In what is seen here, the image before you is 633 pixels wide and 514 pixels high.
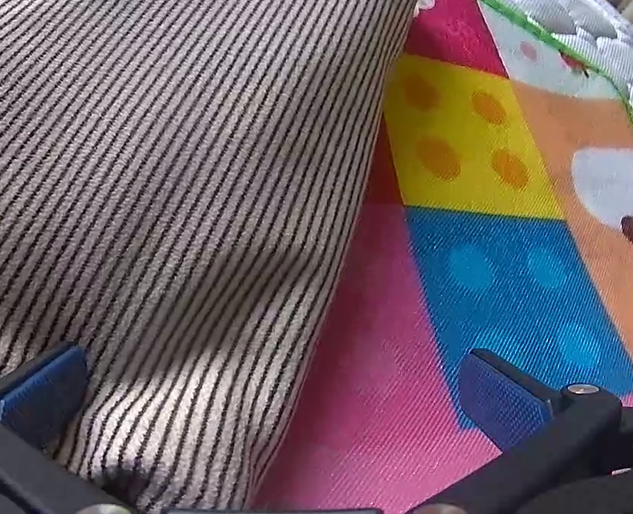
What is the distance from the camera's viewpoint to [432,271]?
227mm

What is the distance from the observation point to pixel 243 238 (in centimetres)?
16.8

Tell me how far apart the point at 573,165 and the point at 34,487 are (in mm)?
309

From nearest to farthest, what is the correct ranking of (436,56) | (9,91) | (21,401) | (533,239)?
1. (21,401)
2. (9,91)
3. (533,239)
4. (436,56)

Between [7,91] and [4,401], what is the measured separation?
0.109 meters

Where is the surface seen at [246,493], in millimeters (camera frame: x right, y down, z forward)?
(-17, 61, 138)

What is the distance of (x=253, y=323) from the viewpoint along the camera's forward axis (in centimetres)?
16.3

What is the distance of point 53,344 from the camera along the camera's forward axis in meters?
0.137

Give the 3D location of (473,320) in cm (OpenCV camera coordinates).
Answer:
(6.2, 2.6, 22.0)

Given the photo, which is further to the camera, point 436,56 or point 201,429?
point 436,56

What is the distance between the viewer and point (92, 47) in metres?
0.175

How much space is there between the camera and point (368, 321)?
0.204 m

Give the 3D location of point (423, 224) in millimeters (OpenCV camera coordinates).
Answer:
(45, -13, 239)

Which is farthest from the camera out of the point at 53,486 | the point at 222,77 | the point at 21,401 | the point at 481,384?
the point at 222,77

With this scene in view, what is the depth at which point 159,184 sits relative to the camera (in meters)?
0.163

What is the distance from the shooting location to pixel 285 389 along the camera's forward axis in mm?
157

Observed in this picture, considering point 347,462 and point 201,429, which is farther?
point 347,462

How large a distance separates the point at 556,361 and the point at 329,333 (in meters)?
0.100

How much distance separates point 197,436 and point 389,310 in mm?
97

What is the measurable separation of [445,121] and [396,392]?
0.484ft

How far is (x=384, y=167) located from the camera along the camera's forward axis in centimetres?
24.6

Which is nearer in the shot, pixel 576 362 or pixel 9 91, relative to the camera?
pixel 9 91

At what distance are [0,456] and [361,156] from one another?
168mm
